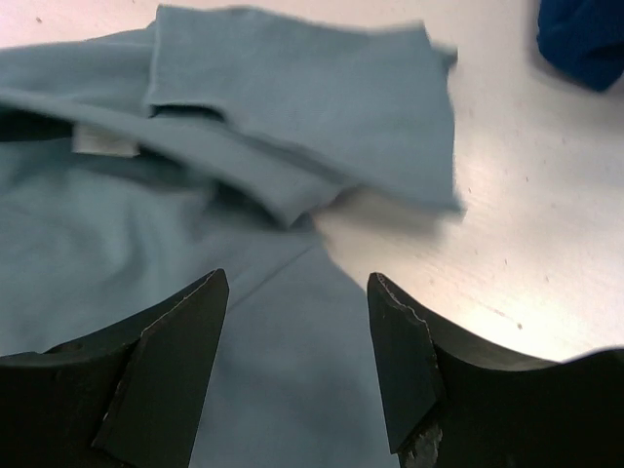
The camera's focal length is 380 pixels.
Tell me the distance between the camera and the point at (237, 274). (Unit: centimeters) 24.3 centimeters
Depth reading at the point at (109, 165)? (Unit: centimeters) 28.1 centimeters
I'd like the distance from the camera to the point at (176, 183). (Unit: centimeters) 26.9 centimeters
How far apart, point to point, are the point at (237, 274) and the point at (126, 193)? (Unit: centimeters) 10.5 centimeters
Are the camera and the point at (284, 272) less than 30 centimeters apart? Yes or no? yes
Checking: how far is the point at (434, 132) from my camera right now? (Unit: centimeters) 25.0 centimeters
